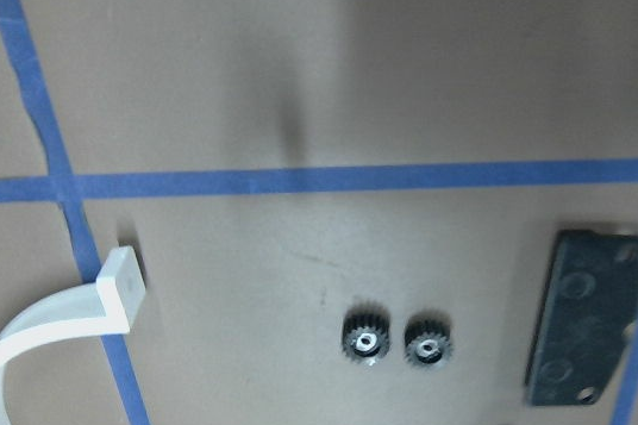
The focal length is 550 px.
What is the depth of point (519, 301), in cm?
24.4
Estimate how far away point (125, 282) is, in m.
0.21
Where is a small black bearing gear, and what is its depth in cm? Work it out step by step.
Position in the image: (364, 331)
Endpoints: (342, 339), (388, 339)
Apparent span = 388 - 342 = 46 px
Actual span: about 2.1 cm
Distance from the camera = focal length * actual span / apparent span = 550 * 2.1 / 46 = 25.1 cm
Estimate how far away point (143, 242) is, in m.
0.22
